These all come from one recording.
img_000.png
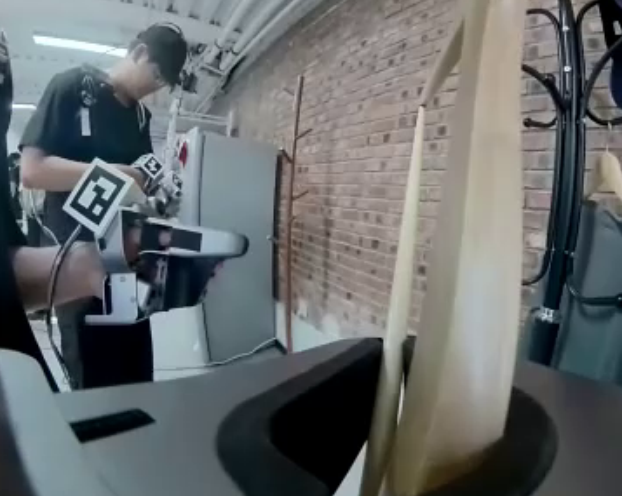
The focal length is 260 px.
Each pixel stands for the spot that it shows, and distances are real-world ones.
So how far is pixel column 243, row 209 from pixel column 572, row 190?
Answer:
1.724 meters
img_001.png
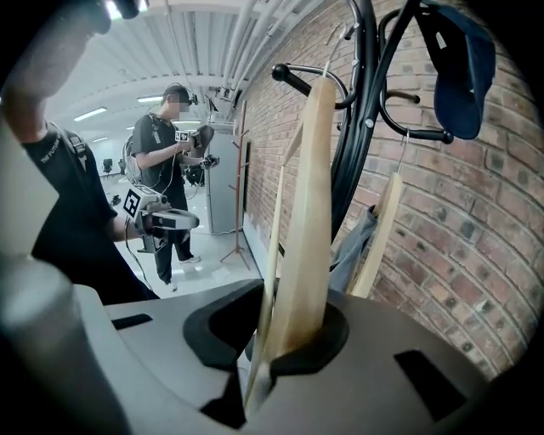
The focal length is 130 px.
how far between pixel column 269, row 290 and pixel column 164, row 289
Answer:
1.761 meters
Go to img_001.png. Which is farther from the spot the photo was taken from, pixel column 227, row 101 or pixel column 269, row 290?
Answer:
pixel column 227, row 101
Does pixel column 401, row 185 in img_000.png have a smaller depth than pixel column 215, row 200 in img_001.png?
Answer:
yes
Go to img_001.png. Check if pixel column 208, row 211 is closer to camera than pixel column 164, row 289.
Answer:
no
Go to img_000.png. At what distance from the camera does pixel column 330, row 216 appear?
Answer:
1.423 meters
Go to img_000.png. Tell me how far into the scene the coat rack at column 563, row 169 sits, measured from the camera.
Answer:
0.305 meters
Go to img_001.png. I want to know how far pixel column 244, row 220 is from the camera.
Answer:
2.097 meters
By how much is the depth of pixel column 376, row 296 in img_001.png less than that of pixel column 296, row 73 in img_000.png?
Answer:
1.360 meters
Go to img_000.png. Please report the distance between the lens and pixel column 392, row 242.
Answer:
1.056 meters
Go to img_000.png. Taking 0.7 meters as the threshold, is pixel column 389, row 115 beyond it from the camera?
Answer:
yes
